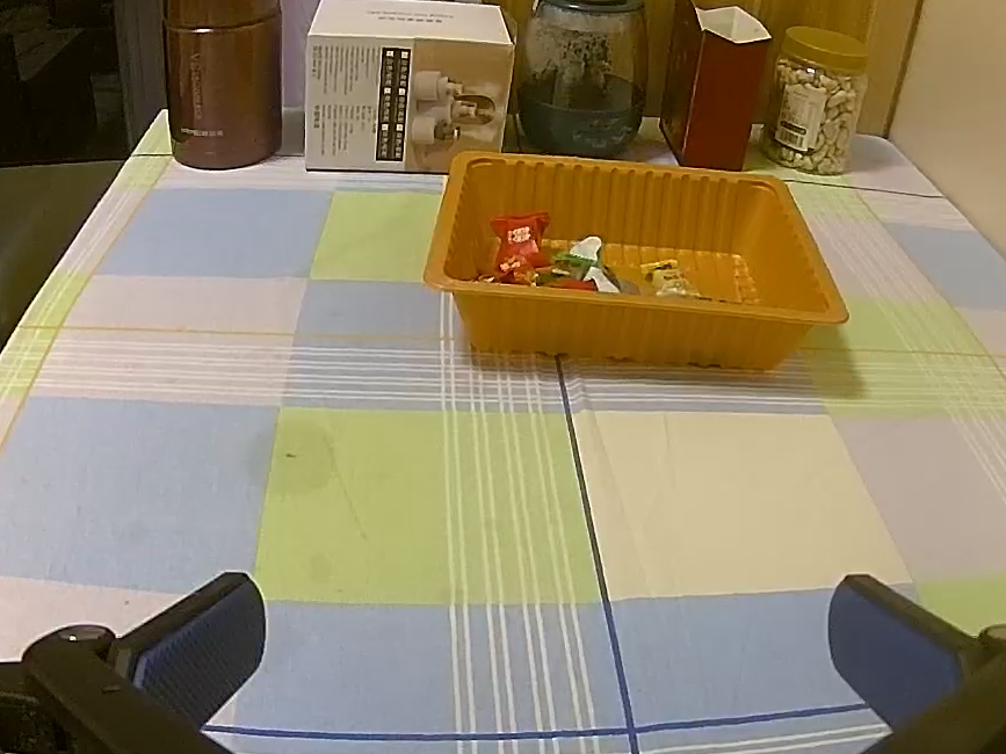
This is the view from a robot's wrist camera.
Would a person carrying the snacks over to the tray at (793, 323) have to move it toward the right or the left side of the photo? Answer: Right
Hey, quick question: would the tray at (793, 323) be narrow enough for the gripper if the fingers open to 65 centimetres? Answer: Yes
